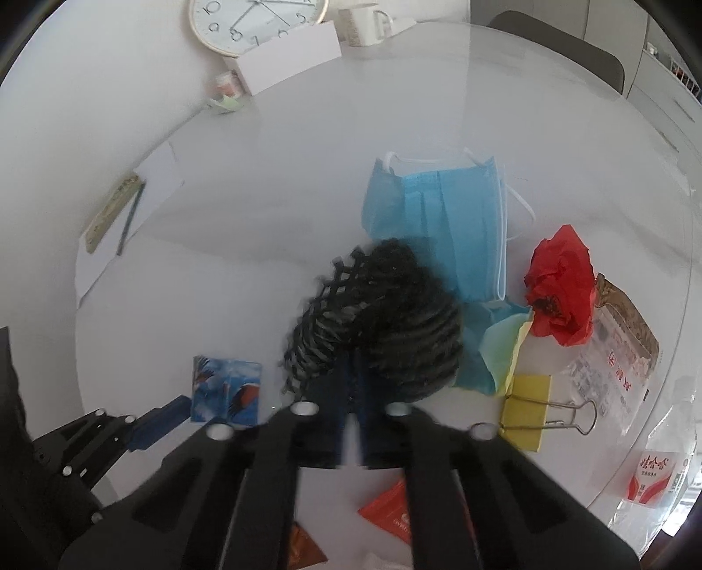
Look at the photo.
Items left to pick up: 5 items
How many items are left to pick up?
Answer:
There are 5 items left to pick up.
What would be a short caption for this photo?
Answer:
Robot gripper over a cluttered white table
Depth reading at the yellow binder clip at x=526, y=412? Use a full sentence.
Answer:
The scene depth at the yellow binder clip at x=526, y=412 is 13.5 cm.
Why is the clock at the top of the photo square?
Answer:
The clock isn't square; it has a round face.
Which is at a greater distance from the camera, the spot at pixel x=514, y=422 or the spot at pixel x=169, y=162? Use a full sentence.
Answer:
For the spot at pixel x=514, y=422 versus the spot at pixel x=169, y=162, the deeper object is the spot at pixel x=169, y=162.
Depth estimate for the spot at pixel x=155, y=345, please. Use a full sentence.
Answer:
The z-distance from the camera to the spot at pixel x=155, y=345 is 21.3 cm.
Out of the spot at pixel x=222, y=100 and the spot at pixel x=554, y=283, which is closer in? Use a full sentence.
Answer:
Measured from the camera, the closer of the spot at pixel x=222, y=100 and the spot at pixel x=554, y=283 is the spot at pixel x=554, y=283.
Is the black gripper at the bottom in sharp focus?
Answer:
No, it looks blurry
